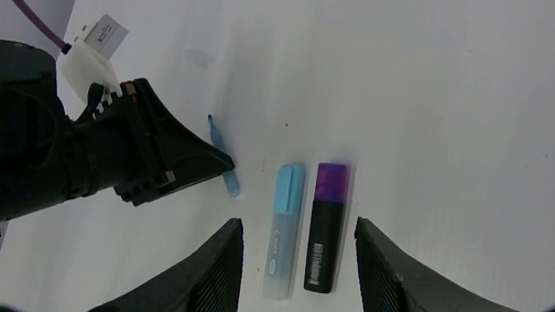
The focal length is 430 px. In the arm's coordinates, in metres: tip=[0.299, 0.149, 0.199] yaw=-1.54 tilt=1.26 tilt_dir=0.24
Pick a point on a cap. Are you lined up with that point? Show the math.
Cap: pixel (332, 180)
Spot straight below the gripper: (452, 271)
Offset right in the image ~ -0.084 m
Offset up in the image ~ 0.078 m
Image right, in the arm's axes = (cos(yaw), sin(yaw)) = (cos(-1.54), sin(-1.54)) = (0.031, -1.000)
Image up, in the arm's axes = (-sin(yaw), cos(yaw)) = (1.000, 0.031)
Move = offset right * image right + offset up * image up = -0.084 * (0.031, -1.000) + 0.078 * (1.000, 0.031) = (0.075, 0.086) m
New position = tip + move = (0.299, 0.149) + (0.075, 0.086) = (0.374, 0.235) m
Distance to move = sqrt(0.075**2 + 0.086**2) = 0.114 m
Lined up (within 0.02 m)? 0.114 >= 0.02, so no
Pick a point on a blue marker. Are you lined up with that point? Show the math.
Blue marker: pixel (292, 174)
Spot straight below the gripper: (452, 271)
Offset right in the image ~ -0.123 m
Offset up in the image ~ 0.090 m
Image right, in the arm's axes = (cos(yaw), sin(yaw)) = (cos(-1.54), sin(-1.54)) = (0.031, -1.000)
Image up, in the arm's axes = (-sin(yaw), cos(yaw)) = (1.000, 0.031)
Move = offset right * image right + offset up * image up = -0.123 * (0.031, -1.000) + 0.090 * (1.000, 0.031) = (0.086, 0.126) m
New position = tip + move = (0.299, 0.149) + (0.086, 0.126) = (0.385, 0.275) m
Distance to move = sqrt(0.086**2 + 0.126**2) = 0.153 m
Lined up (within 0.02 m)? 0.153 >= 0.02, so no
